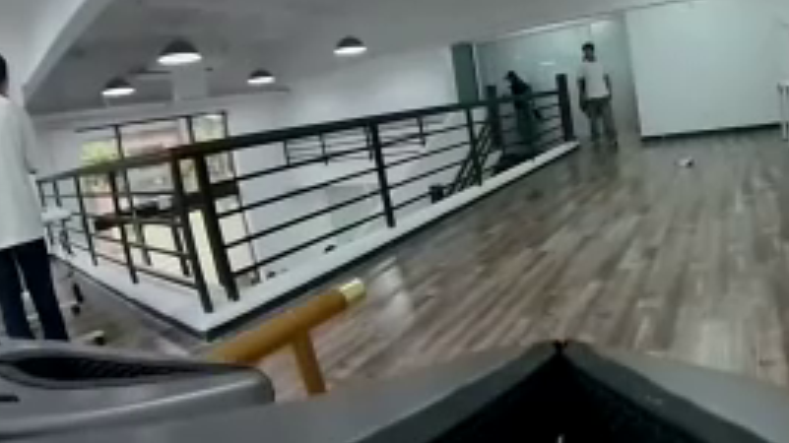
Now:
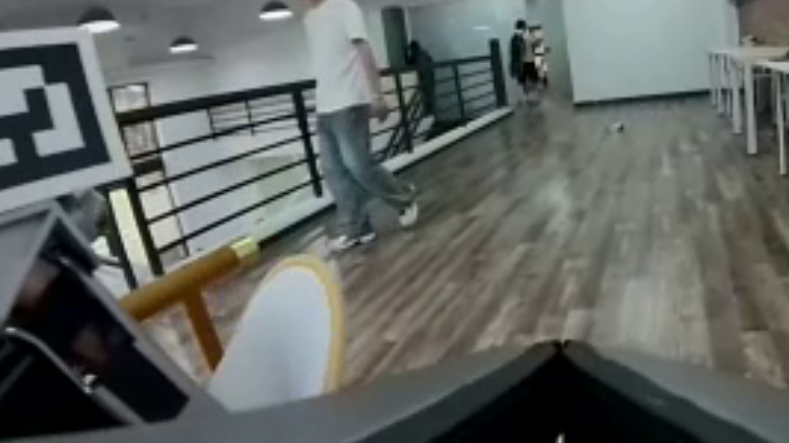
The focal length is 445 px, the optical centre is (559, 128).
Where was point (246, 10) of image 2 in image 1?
[322, 45]
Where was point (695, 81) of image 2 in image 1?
[766, 114]
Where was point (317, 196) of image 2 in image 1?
[389, 227]
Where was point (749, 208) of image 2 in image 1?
out of view
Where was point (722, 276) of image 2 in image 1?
out of view
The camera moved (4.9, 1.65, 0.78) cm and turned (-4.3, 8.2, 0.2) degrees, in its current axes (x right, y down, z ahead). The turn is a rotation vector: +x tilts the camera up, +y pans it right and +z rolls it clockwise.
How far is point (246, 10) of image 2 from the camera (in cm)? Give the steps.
Match in image 1: (322, 45)
Lens distortion: too large to triangulate
Depth by eye ≈ 490.5 cm
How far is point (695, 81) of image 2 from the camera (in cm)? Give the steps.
Match in image 1: (766, 114)
Lens distortion: too large to triangulate
Depth by eye ≈ 573.9 cm
